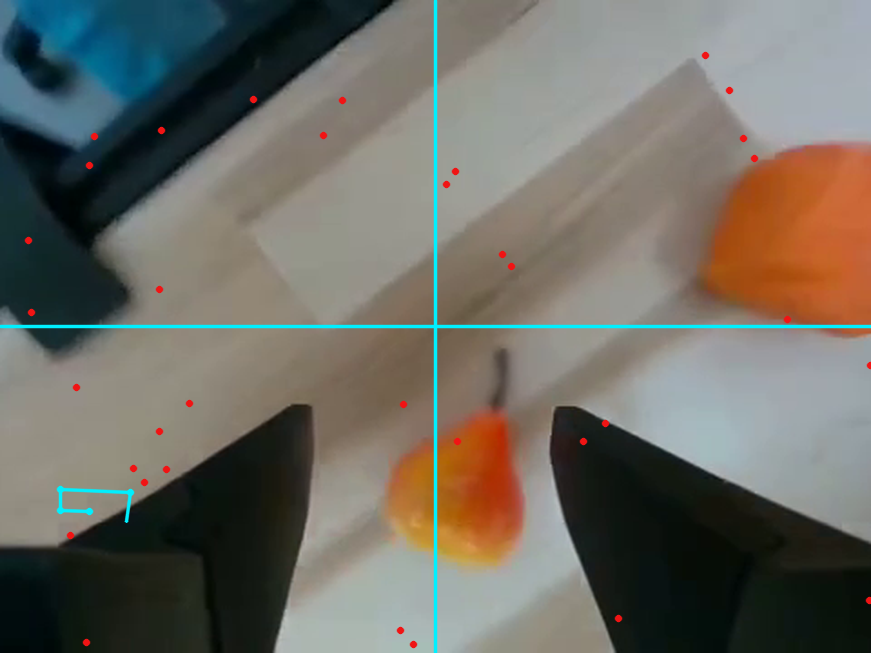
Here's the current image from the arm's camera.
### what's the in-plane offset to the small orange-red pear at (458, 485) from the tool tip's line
0.006m right / 0.019m down

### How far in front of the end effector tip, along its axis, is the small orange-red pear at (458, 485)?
0.010m

